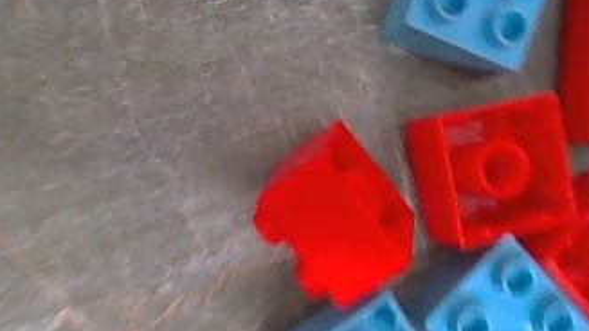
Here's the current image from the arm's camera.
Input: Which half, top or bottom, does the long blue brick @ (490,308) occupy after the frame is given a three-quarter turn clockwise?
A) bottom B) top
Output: B
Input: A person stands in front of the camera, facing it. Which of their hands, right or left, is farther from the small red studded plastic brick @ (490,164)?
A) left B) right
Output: B
